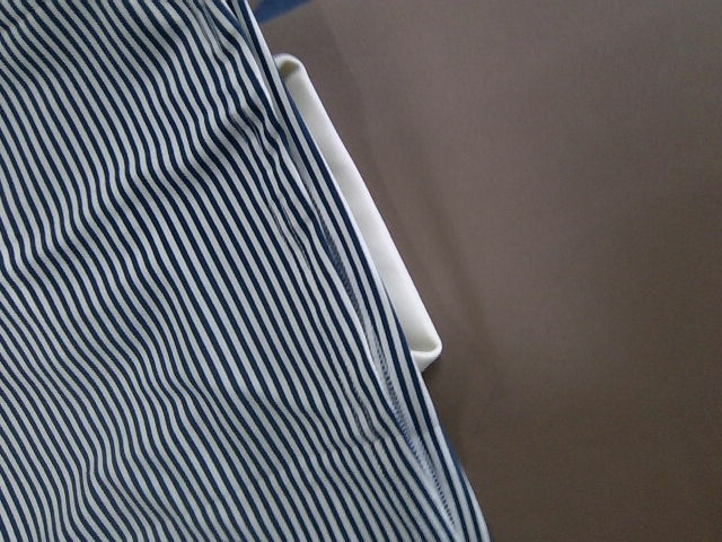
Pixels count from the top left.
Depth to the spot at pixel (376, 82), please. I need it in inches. 9.8
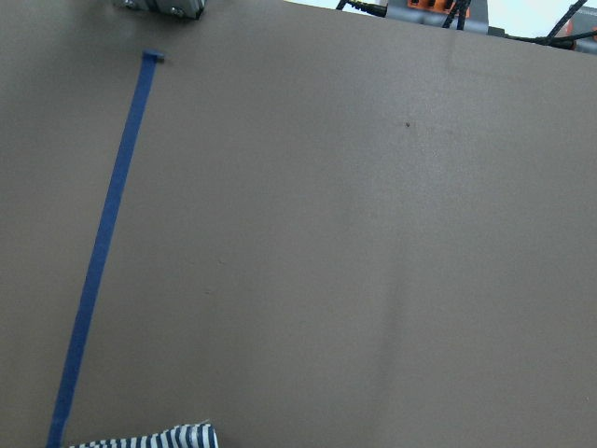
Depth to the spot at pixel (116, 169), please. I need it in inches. 11.4
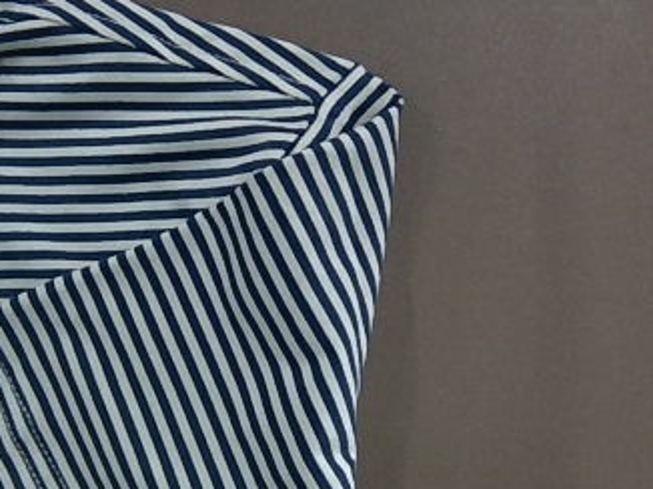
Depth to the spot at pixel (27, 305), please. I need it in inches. 11.4
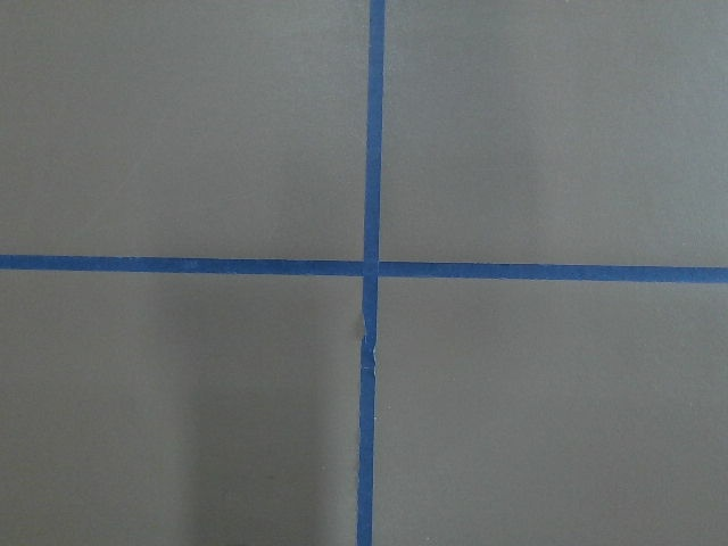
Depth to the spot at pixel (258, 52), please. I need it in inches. 14.2
